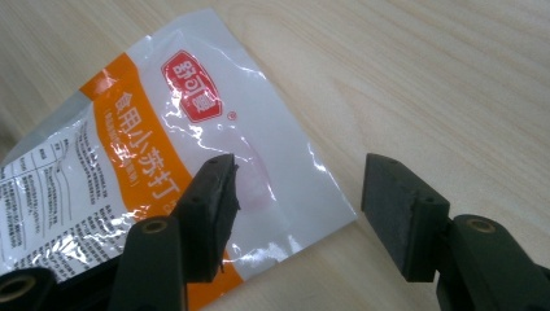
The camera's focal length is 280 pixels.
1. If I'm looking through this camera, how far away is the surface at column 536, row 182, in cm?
11.9 centimetres, roughly.
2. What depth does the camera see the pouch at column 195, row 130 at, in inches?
The camera is 6.0 inches from the pouch at column 195, row 130.
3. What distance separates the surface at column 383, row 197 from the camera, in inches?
Depth: 3.4 inches.
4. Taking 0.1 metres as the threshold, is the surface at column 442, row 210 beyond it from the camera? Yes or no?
no
